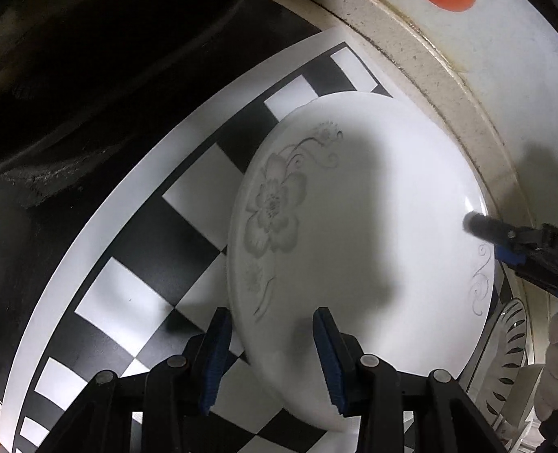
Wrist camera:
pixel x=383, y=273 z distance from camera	171 mm
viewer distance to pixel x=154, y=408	51 mm
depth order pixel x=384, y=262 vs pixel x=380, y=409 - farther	Pixel x=384, y=262
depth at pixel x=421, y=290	175 mm
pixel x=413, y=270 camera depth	176 mm
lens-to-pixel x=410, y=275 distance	175 mm
